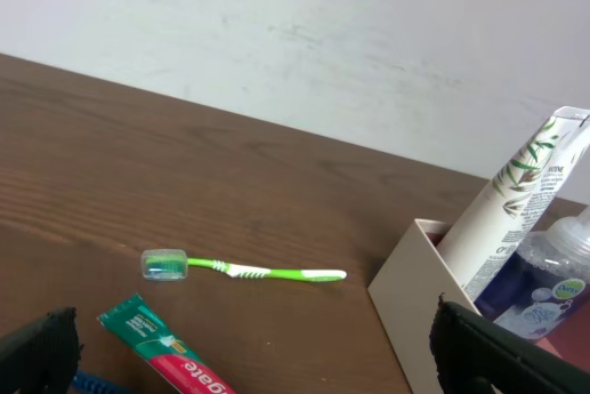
- gripper lateral delta to the red-green toothpaste tube at 129,319 (centimeters; positive means right): -8.3
- the green toothbrush at 166,262 lateral displacement relative to the gripper (centimeters; positive means right): -6.8
- gripper advance to level with the red-green toothpaste tube at 129,319 (centimeters): 12.2
- the green toothbrush at 166,262 offset from the gripper tips along pointing direction (centimeters): 17.9
